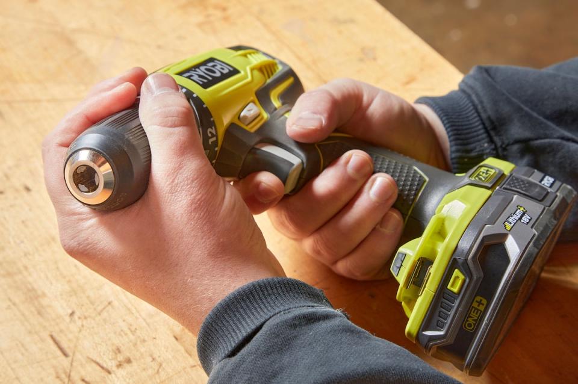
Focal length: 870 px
<question>Measured side to side, is the drill nose cone larger than 5 centimetres? (Y/N)</question>
<answer>N.</answer>
<question>Need to know how long the cordless drill near 436,205 is before moving on.</question>
<answer>I'd guess 23.6 centimetres.</answer>
<question>which is deeper the ribbed knit cuff near 250,315 or the black rubber grip</question>
<answer>the black rubber grip</answer>
<question>how far the ribbed knit cuff near 250,315 from the black rubber grip near 385,166</question>
<answer>Roughly 14.2 centimetres.</answer>
